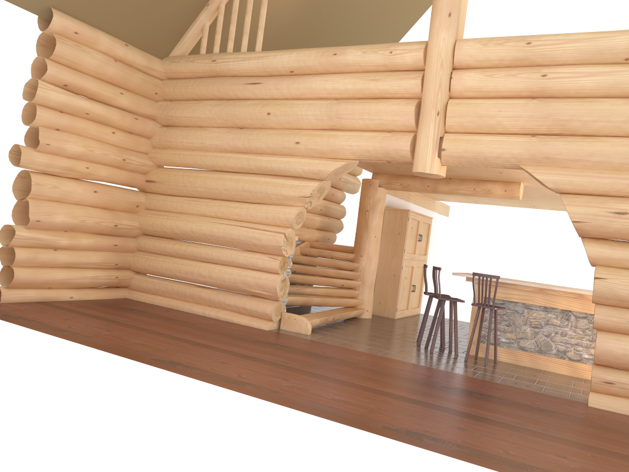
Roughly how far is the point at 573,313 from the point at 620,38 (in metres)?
3.83

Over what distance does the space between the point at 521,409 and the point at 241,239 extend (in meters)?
4.86

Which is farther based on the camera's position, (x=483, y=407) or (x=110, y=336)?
(x=110, y=336)

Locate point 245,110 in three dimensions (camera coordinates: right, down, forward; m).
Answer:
(-1.14, -2.06, 8.97)

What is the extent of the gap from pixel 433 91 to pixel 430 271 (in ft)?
30.6

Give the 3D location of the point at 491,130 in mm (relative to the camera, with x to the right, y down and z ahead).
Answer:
(2339, -1395, 7214)

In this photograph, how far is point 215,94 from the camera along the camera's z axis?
9439 millimetres

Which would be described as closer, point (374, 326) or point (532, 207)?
point (374, 326)

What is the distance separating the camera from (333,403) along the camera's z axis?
511cm

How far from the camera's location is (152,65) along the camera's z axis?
9688 millimetres

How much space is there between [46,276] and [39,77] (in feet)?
9.92

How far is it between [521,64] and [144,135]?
250 inches

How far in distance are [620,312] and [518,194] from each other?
4.13 metres

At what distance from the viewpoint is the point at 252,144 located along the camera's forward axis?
8881mm

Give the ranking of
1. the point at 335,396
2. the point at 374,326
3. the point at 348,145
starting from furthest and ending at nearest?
1. the point at 374,326
2. the point at 348,145
3. the point at 335,396

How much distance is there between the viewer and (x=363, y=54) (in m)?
8.07

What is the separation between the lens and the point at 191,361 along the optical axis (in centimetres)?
596

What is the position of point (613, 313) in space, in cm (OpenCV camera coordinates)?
(347, 90, 633)

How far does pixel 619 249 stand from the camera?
641 centimetres

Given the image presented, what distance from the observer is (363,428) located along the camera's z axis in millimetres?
4526

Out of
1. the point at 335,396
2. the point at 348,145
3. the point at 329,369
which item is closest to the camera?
the point at 335,396

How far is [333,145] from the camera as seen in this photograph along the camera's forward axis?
26.8ft

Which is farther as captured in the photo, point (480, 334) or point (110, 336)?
point (480, 334)
